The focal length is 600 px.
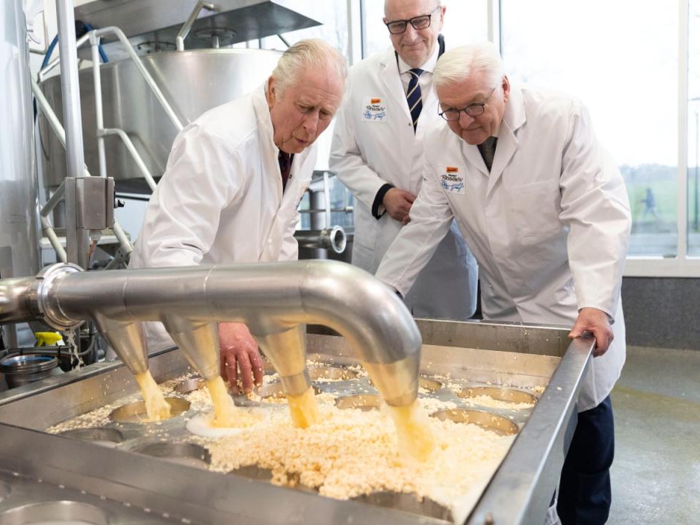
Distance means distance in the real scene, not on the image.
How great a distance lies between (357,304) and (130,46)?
236 cm

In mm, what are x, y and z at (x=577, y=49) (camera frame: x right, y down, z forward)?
(1647, -1548, 4341)

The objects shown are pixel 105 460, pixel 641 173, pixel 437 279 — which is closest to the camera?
pixel 105 460

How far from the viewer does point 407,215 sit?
7.23 ft

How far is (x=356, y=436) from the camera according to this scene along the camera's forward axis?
0.91 metres

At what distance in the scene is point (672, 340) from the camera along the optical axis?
4.01 metres

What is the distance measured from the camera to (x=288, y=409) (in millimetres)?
1098

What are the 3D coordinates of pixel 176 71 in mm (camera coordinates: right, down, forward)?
(-790, -873, 2734)

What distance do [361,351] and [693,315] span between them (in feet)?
13.2

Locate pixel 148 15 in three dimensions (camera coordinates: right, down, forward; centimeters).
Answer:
(-100, -122, 297)

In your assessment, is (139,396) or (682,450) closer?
(139,396)

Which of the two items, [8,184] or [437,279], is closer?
[8,184]

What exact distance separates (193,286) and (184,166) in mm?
739

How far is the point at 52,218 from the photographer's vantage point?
3.24 metres

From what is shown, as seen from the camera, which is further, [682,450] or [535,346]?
[682,450]

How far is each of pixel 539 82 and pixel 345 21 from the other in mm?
1787

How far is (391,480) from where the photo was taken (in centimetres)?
76

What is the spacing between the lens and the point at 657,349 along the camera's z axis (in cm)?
404

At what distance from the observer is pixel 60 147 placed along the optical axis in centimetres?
296

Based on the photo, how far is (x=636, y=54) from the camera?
4188 millimetres

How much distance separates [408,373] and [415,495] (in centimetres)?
19

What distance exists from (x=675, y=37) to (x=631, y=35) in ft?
0.94

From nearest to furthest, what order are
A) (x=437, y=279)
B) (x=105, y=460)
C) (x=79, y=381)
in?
(x=105, y=460)
(x=79, y=381)
(x=437, y=279)
